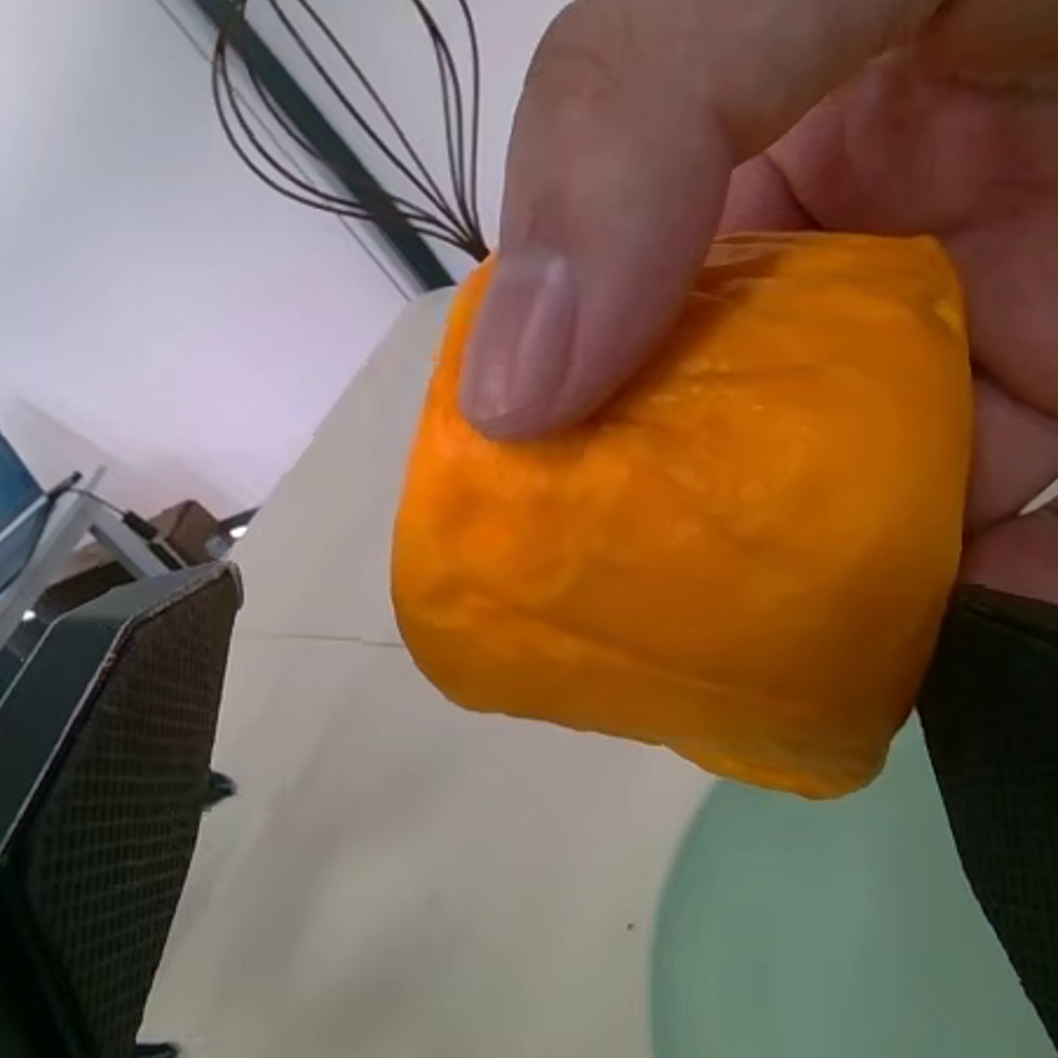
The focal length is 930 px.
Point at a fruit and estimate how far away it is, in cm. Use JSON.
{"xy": [697, 517], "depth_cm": 8.3}
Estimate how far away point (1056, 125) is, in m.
0.097
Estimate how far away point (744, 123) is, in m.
0.078
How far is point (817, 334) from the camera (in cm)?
8.8
